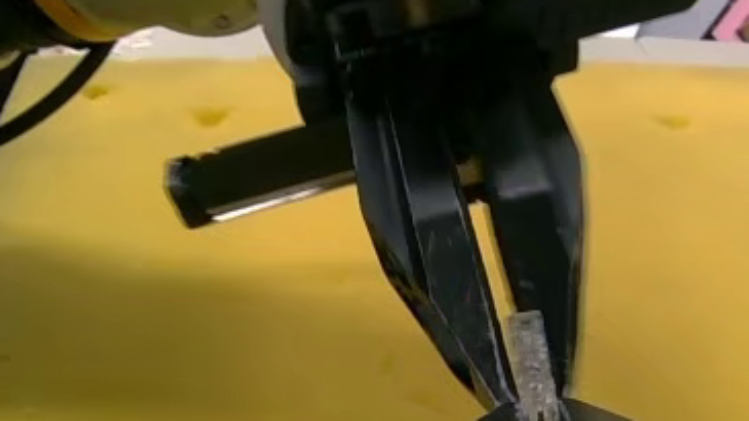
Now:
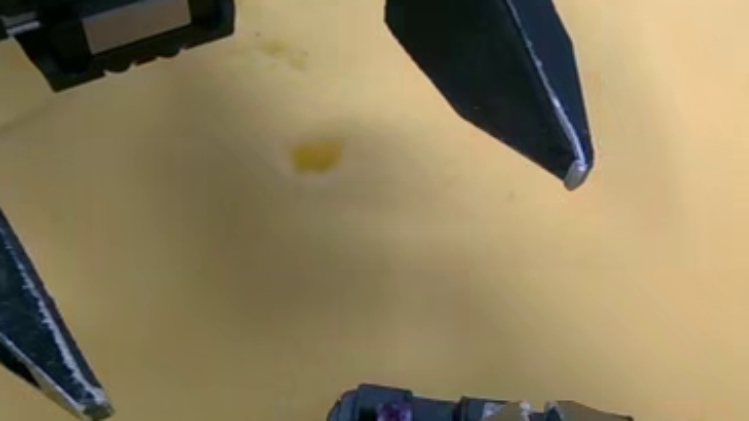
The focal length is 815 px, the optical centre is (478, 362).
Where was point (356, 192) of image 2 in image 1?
out of view
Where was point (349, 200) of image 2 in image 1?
out of view
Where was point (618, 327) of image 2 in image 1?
out of view
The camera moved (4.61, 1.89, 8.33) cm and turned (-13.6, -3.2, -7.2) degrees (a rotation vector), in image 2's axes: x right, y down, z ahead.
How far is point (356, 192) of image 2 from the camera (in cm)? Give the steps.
Match in image 1: out of view, so can't triangulate
Estimated depth ~ 17.2 cm
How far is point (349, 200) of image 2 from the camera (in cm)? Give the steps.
Match in image 1: out of view, so can't triangulate
Estimated depth ~ 17.1 cm
